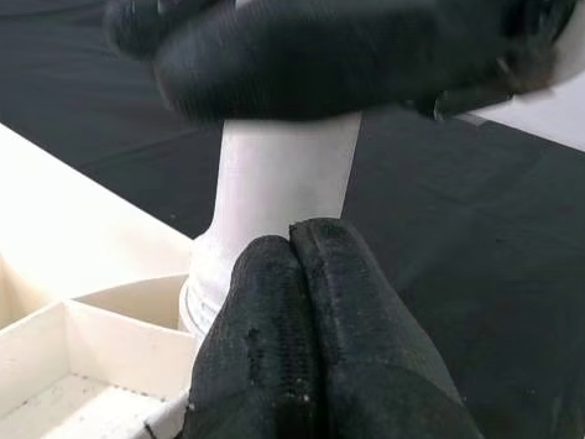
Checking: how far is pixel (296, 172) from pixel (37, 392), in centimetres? 9.6
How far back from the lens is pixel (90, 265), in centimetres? 17.5
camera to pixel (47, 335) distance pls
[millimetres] 141
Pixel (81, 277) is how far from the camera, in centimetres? 16.9
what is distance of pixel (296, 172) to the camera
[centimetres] 11.9
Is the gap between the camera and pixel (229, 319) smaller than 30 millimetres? No
